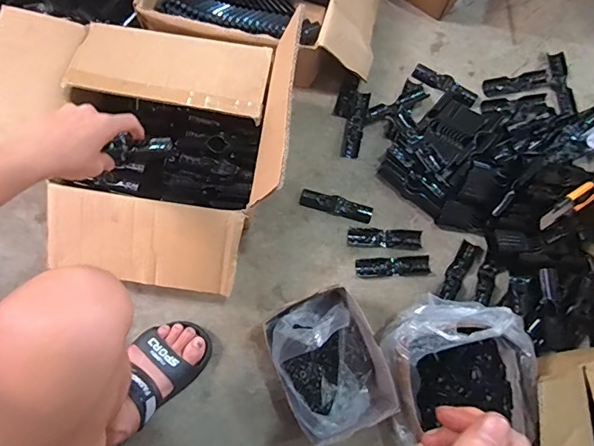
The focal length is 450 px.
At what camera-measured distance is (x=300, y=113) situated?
0.877 m

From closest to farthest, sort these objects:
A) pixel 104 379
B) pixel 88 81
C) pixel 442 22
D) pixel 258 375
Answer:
pixel 104 379
pixel 88 81
pixel 258 375
pixel 442 22

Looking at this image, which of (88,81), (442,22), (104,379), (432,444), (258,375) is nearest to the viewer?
(432,444)

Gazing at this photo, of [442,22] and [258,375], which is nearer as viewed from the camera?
[258,375]

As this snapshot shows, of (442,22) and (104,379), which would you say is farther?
(442,22)

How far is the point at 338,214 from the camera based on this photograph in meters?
0.811

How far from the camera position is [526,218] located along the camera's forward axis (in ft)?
2.527

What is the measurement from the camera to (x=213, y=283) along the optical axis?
703 millimetres

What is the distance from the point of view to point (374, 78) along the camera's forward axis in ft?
2.885

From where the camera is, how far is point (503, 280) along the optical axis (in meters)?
0.799

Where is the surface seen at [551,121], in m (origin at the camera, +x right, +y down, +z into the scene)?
(0.475, -0.189, 0.873)

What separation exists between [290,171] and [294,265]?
0.176 metres

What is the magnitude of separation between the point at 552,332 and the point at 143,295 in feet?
2.268

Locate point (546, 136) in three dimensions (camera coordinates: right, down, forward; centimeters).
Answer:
(45.9, -16.0, 86.0)

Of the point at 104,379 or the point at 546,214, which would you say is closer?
the point at 104,379

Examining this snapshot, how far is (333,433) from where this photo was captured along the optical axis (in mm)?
671

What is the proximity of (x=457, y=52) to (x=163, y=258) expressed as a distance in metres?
0.690

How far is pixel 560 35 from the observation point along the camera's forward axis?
0.934 meters

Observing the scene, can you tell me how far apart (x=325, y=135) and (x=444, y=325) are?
0.401 meters

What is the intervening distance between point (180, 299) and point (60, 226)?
22.8 cm

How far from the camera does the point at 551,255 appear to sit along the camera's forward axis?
0.784m

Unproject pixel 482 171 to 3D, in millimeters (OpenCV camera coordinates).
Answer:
(319, -88, 799)

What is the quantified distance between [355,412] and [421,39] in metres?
0.709
